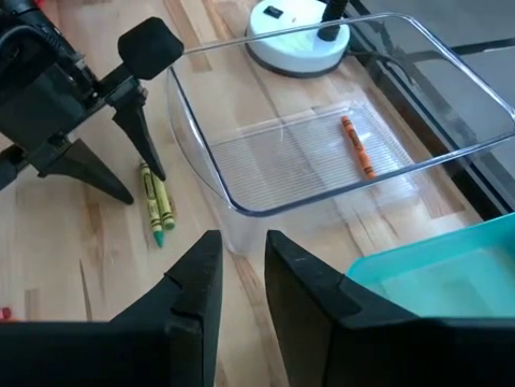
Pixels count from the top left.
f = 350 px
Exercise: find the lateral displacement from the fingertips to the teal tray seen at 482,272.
Right: 21.5 cm
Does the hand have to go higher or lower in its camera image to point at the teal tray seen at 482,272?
Down
